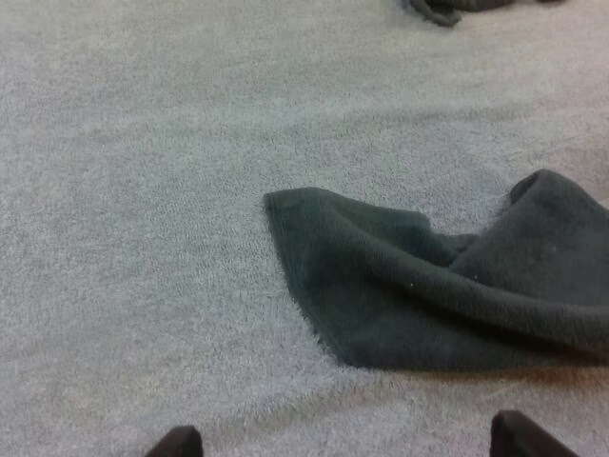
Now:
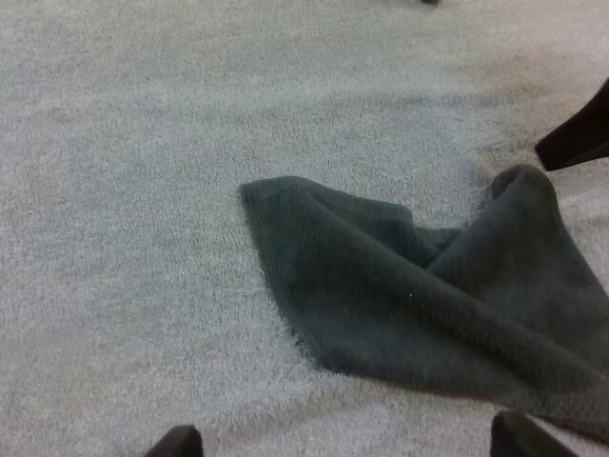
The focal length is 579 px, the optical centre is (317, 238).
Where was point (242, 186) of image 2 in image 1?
[266, 196]
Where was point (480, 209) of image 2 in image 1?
[498, 216]
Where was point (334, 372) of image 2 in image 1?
[355, 368]
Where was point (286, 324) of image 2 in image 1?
[309, 323]
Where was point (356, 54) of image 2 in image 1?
[374, 75]
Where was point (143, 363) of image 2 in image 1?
[174, 358]
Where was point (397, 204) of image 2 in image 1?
[415, 211]
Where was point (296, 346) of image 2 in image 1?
[318, 344]
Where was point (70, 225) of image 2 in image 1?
[110, 233]
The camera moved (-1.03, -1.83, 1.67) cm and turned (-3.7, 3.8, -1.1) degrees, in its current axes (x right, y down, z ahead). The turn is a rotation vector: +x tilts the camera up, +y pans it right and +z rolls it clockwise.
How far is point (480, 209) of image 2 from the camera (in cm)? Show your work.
Match in image 1: (498, 216)
Lens distortion: small
With the camera's turn undone = (498, 216) rotated by (3.7, -3.8, 1.1) degrees = (458, 182)
Disparity in y = 182 - 209 = -27 px
Pixels from centre = 182 - 238 = -56 px
Depth = (focal length × move down - pixels from centre × move ahead) / disparity = (579 × (-1.83) - (-56) × 1.67) / (-27) = (-1059.57 - (-93.52)) / (-27) = -966.05 / (-27) = 35.8 cm
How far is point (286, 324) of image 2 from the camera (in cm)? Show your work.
Match in image 1: (309, 323)
Lens distortion: small
With the camera's turn undone = (309, 323) rotated by (3.7, -3.8, 1.1) degrees = (269, 285)
Disparity in y = 285 - 324 = -39 px
Pixels from centre = 285 - 238 = 47 px
Depth = (focal length × move down - pixels from centre × move ahead) / disparity = (579 × (-1.83) - 47 × 1.67) / (-39) = (-1059.57 - 78.49) / (-39) = -1138.06 / (-39) = 29.2 cm
